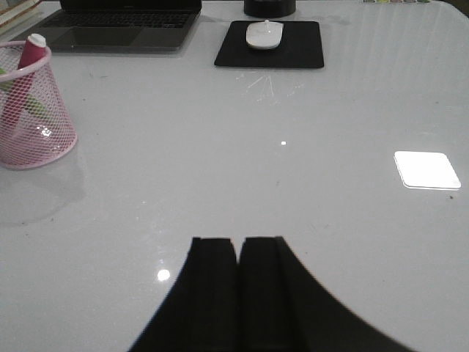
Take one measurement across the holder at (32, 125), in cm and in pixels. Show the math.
Real span: about 12.8 cm
Opposite edges: (38, 34), (38, 166)
Apparent span = 166 - 34 = 132 px
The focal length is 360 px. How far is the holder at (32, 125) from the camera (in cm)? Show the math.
Depth = focal length * real span / apparent span = 360 * 12.8 / 132 = 34.9 cm
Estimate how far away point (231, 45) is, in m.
0.61
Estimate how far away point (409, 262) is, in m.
0.27
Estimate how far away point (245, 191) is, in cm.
33.2
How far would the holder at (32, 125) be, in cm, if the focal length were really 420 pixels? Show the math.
Depth = focal length * real span / apparent span = 420 * 12.8 / 132 = 40.7 cm
